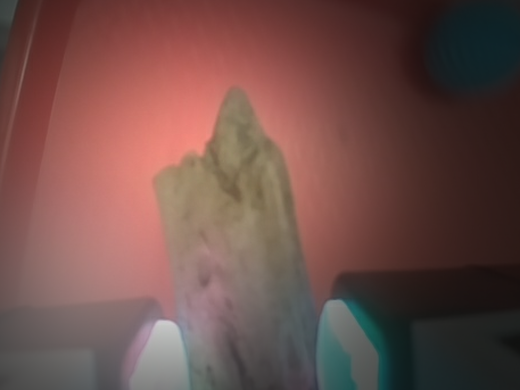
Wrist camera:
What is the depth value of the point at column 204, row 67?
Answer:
It's 6.2 inches away.
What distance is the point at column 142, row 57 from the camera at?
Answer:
It's about 6.1 inches away.
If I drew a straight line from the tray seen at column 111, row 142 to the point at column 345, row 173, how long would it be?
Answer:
They're about 4.0 inches apart.
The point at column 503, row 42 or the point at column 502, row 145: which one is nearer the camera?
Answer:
The point at column 503, row 42 is the nearer one.
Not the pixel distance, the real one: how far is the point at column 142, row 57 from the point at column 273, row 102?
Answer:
About 2.3 inches, straight-line.
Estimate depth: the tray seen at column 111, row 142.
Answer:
Roughly 6.2 inches.
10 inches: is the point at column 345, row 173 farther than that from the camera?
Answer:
No.
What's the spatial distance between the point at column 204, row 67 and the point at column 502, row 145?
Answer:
Somewhere around 5.6 inches.
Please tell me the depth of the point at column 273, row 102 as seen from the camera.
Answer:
It's 6.3 inches away.
